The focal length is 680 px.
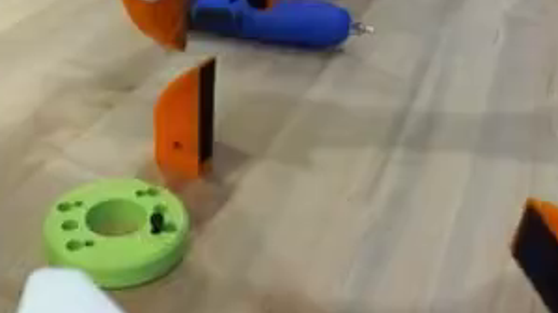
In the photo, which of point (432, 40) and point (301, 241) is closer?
point (301, 241)

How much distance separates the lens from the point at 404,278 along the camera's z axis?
16.37 inches

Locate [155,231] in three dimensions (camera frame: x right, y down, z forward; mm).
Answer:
(-75, 46, 404)

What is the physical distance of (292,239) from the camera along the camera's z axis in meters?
0.438

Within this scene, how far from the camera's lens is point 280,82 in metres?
0.615

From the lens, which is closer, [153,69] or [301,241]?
[301,241]

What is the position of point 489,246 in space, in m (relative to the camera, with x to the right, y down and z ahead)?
(0.133, 0.058, 0.448)

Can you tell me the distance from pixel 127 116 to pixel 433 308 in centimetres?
28.8

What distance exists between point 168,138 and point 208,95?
1.69 inches

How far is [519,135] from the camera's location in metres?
0.568

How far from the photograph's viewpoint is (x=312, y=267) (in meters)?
0.416

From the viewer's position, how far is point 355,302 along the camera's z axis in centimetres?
39.5

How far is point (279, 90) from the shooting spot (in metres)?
0.605

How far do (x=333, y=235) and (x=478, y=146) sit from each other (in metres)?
0.171

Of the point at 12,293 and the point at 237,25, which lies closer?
the point at 12,293

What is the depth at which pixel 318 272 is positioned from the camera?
41.4cm

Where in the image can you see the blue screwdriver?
(269, 17)

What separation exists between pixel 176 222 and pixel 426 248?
0.159 metres
